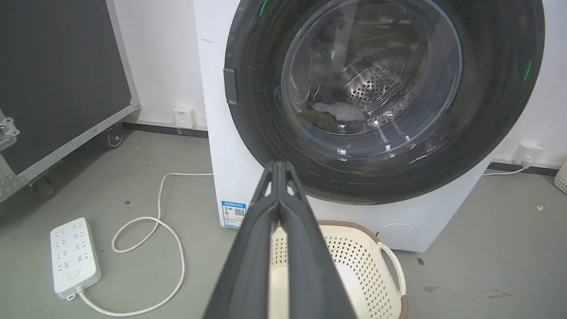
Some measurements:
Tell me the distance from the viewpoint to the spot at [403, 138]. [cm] ~44 cm
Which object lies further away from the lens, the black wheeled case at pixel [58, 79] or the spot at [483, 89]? the black wheeled case at pixel [58, 79]
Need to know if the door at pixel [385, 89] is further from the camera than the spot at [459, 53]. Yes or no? yes
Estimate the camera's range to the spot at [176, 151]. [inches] ~41 in
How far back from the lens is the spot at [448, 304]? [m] ~0.54 m
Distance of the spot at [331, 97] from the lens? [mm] ~446 mm
